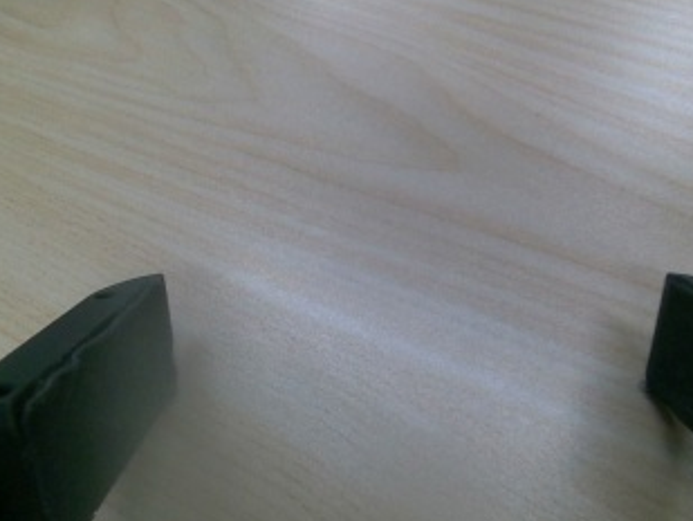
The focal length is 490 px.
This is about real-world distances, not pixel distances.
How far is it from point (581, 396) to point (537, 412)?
1.1cm

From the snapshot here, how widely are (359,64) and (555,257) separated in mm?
85

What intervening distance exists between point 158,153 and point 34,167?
1.42 inches

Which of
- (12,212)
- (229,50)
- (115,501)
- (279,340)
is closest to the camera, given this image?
(115,501)

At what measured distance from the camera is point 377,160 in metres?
0.139

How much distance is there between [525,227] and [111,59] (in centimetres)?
14.2

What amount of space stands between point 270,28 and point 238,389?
0.119 meters

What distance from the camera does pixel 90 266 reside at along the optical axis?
0.130 meters

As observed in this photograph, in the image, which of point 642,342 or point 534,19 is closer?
point 642,342

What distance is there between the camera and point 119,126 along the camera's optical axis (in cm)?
15.0

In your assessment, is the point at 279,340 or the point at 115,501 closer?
the point at 115,501

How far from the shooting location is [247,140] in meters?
0.145

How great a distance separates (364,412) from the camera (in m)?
0.109

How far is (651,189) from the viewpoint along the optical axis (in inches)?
5.08

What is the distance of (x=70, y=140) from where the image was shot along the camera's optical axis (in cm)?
14.9

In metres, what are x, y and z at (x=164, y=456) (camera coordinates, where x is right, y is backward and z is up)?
(-0.040, -0.108, -0.043)

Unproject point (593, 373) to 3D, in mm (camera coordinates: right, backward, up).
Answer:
(57, -110, -26)

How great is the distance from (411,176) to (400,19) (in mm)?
64

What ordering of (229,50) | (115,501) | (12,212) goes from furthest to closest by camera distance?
(229,50) → (12,212) → (115,501)

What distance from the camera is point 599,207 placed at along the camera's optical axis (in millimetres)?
128

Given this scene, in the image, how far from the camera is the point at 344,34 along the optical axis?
0.161m

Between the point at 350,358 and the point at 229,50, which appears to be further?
the point at 229,50

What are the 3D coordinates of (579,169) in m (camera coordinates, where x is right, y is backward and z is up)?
(0.065, -0.133, 0.025)
